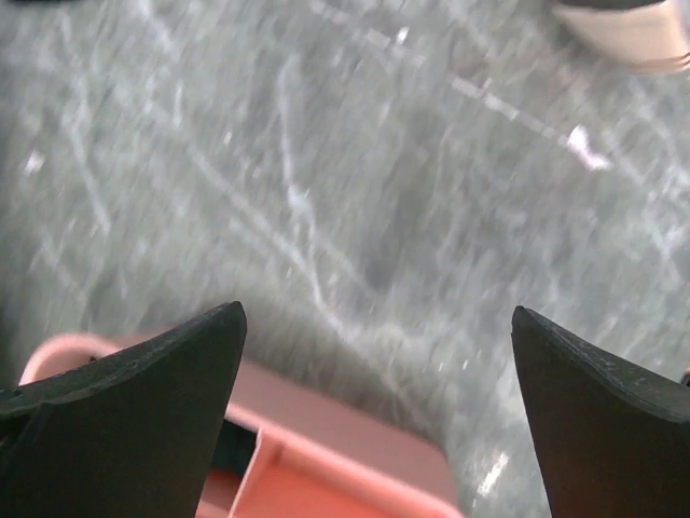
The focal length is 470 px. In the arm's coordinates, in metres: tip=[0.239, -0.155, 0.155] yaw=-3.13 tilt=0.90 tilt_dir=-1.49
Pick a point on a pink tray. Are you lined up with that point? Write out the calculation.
Pink tray: pixel (344, 448)
Going straight down, the gripper lands at: (405, 292)
Error right in the image ≈ -0.025 m
Error up in the image ≈ -0.074 m
Image right, in the arm's axes = (cos(yaw), sin(yaw)) = (cos(-3.13), sin(-3.13)) = (-1.000, -0.012)
Image up, in the arm's axes = (-sin(yaw), cos(yaw)) = (0.012, -1.000)
Move = error right · image right + error up · image up = -0.025 · (-1.000, -0.012) + (-0.074) · (0.012, -1.000) = (0.024, 0.074) m
Goal = tip + move = (0.239, -0.155) + (0.024, 0.074) = (0.263, -0.081) m
Distance to move = √(0.024² + 0.074²) = 0.078 m
Lined up (within 0.02 m)? 0.078 ≥ 0.02, so no
